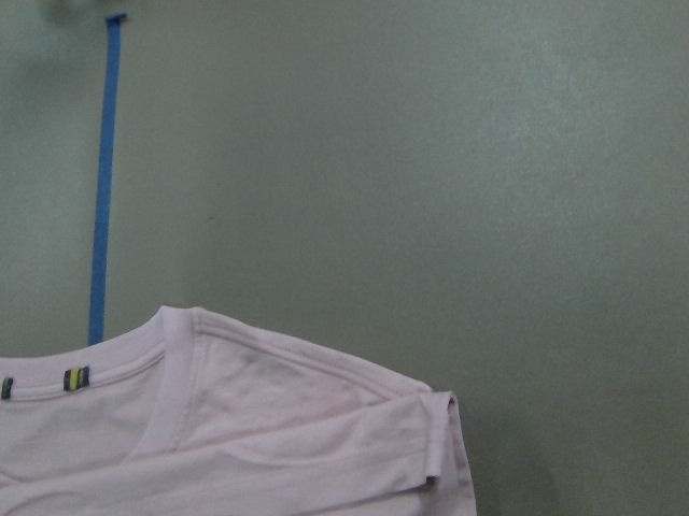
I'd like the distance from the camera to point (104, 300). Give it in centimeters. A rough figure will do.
The z-distance from the camera to point (104, 300) is 28 cm.
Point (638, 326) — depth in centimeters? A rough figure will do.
The photo places point (638, 326) at a depth of 21 cm.
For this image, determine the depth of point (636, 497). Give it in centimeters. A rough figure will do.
The distance between the lens and point (636, 497) is 20 cm.
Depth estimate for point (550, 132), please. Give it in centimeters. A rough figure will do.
From the lens, point (550, 132) is about 24 cm away.
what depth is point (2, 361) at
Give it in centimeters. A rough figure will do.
Relative to the camera, point (2, 361) sits at a depth of 29 cm.
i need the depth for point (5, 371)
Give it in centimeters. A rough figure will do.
Looking through the camera, point (5, 371) is about 29 cm away.
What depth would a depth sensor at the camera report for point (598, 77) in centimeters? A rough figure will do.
The distance from the camera to point (598, 77) is 24 cm.
